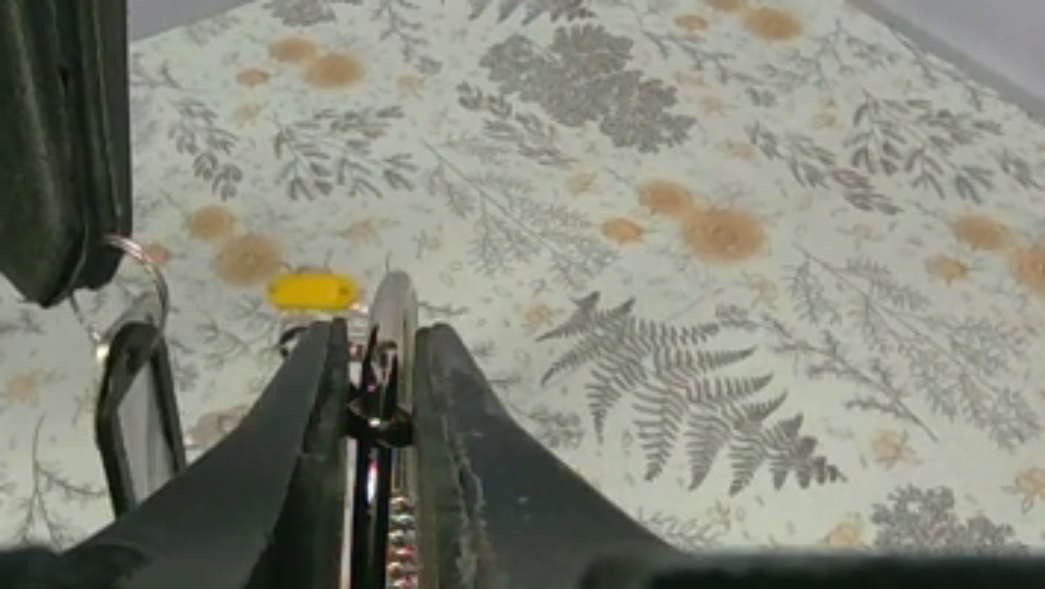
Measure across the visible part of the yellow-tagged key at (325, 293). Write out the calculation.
True span ≈ 4.7 cm
Endpoints: (269, 293), (357, 293)
Apparent span = 357 − 269 = 88 px
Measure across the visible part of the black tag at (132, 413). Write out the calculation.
True span ≈ 1.2 cm
Endpoints: (96, 420), (175, 407)
Apparent span = √((175 − 96)² + (420 − 407)²) = 80 px
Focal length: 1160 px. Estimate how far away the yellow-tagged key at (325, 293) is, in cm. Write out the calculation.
Distance from the camera = focal length × true span / apparent span = 1160 × 4.7 / 88 = 62.0 cm
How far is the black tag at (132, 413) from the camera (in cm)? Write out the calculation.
Distance from the camera = focal length × true span / apparent span = 1160 × 1.2 / 80 = 17.4 cm
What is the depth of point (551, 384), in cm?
56.5
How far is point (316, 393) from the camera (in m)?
0.117
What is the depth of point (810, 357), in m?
0.571
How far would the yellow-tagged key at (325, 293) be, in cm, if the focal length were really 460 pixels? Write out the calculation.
Distance from the camera = focal length × true span / apparent span = 460 × 4.7 / 88 = 24.6 cm
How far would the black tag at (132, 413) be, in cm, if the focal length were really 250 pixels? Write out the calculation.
Distance from the camera = focal length × true span / apparent span = 250 × 1.2 / 80 = 3.8 cm
